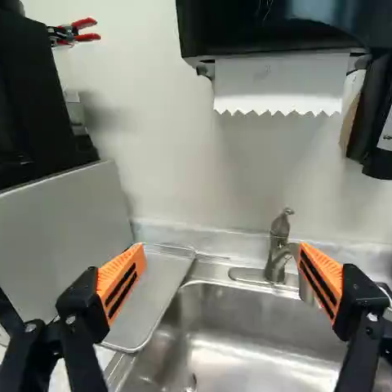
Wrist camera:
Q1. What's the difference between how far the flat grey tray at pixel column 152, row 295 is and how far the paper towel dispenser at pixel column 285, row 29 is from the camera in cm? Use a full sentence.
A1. Relative to the camera, the flat grey tray at pixel column 152, row 295 is deeper than the paper towel dispenser at pixel column 285, row 29 by 27.9 centimeters.

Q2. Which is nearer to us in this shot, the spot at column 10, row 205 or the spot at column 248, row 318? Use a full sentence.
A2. Between the spot at column 248, row 318 and the spot at column 10, row 205, the nearer to the camera turns out to be the spot at column 10, row 205.

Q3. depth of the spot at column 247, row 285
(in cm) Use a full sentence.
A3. In camera coordinates, the spot at column 247, row 285 has a depth of 52.8 centimeters.

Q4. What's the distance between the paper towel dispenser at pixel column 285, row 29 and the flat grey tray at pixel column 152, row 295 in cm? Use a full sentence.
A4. The straight-line distance between the paper towel dispenser at pixel column 285, row 29 and the flat grey tray at pixel column 152, row 295 is 60.7 centimeters.

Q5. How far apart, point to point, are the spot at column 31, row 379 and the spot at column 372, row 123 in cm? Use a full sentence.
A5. In the real scene, the spot at column 31, row 379 and the spot at column 372, row 123 are separated by 55.9 centimeters, point to point.

